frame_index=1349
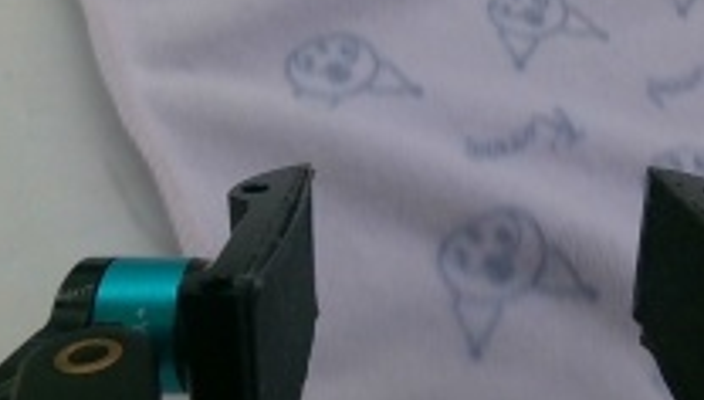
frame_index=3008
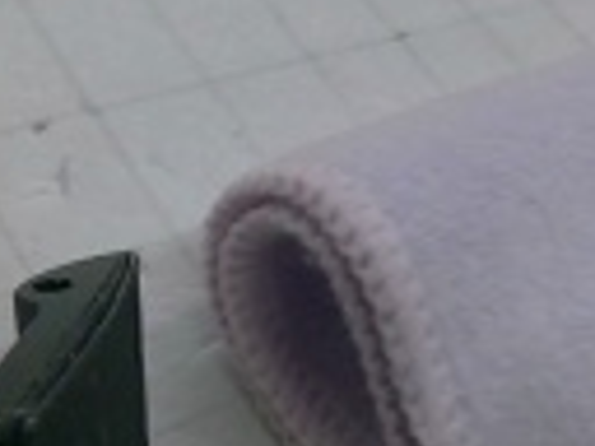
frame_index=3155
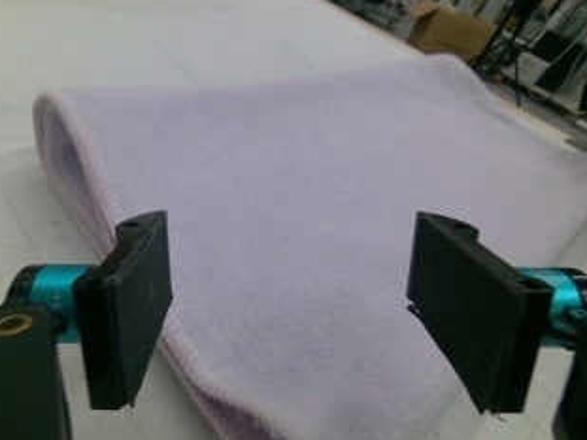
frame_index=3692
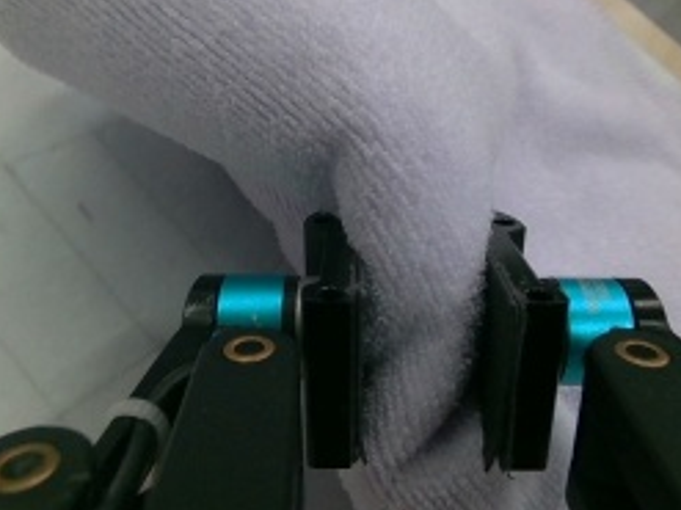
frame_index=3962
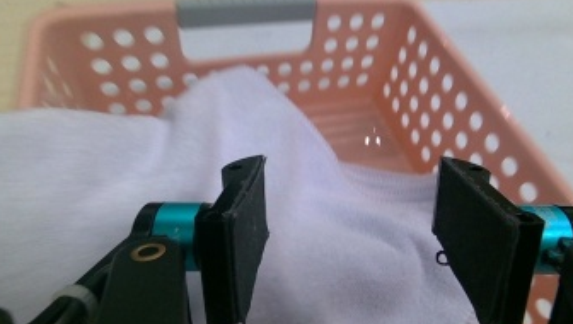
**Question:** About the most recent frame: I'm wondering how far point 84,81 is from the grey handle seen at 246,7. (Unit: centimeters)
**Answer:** 10 cm.

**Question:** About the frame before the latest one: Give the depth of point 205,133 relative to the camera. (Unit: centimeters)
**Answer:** 9 cm.

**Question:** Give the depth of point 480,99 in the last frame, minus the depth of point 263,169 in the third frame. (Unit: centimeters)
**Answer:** -3 cm.

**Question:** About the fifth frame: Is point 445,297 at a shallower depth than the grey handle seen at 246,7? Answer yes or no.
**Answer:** Yes.

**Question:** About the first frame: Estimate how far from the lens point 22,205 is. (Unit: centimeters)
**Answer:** 14 cm.

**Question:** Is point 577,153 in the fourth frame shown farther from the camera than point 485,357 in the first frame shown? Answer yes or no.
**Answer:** Yes.

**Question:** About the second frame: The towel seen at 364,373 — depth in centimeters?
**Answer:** 9 cm.

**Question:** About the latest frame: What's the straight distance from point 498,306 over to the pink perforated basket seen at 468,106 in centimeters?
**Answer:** 14 cm.

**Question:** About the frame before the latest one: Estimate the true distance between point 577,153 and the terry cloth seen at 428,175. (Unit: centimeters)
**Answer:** 11 cm.

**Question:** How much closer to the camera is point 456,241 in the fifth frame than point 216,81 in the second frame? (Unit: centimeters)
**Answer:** 7 cm.

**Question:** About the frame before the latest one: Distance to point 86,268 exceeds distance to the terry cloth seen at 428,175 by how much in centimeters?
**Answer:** 3 cm.

